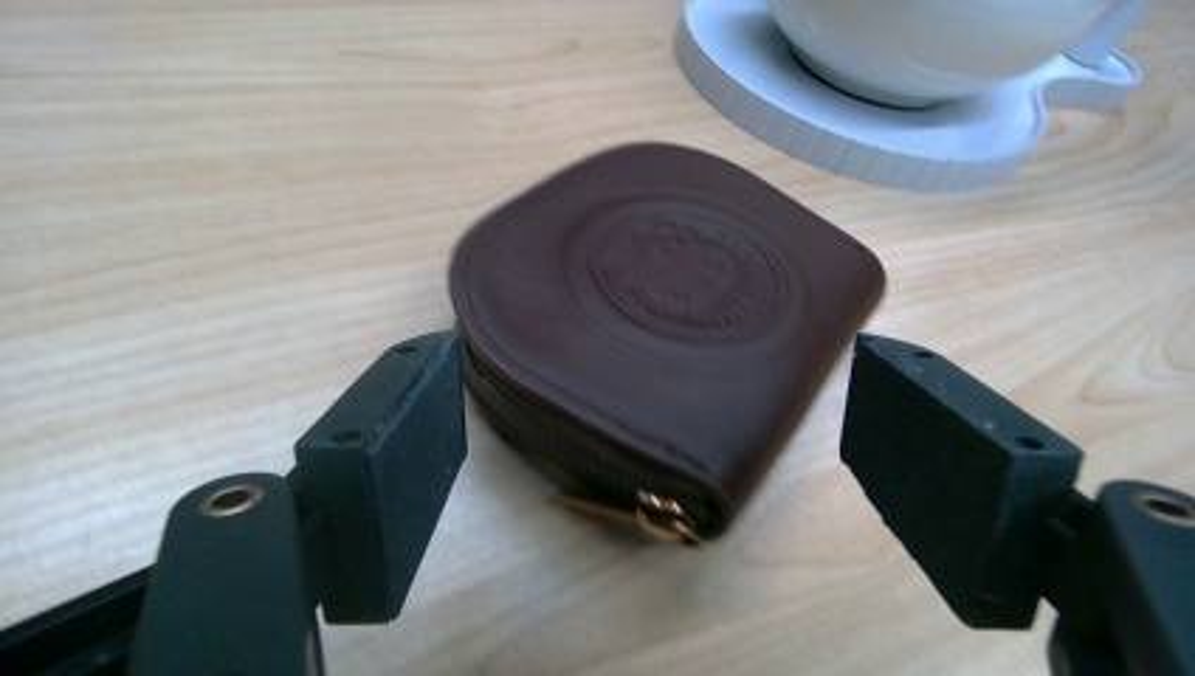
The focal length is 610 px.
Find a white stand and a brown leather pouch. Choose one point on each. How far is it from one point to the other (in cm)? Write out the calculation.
White stand: pixel (951, 147), depth ≈ 24.0 cm
Brown leather pouch: pixel (666, 299), depth ≈ 14.0 cm
Difference across the image ≈ 14.1 cm
Depth difference = 24.0 − 14.0 = 10.0 cm
Total distance = √(difference across the image² + depth difference²) = √(14.1² + 10.0²) = 17.3 cm
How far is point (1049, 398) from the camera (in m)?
0.182
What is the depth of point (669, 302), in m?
0.140
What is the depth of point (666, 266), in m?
0.147
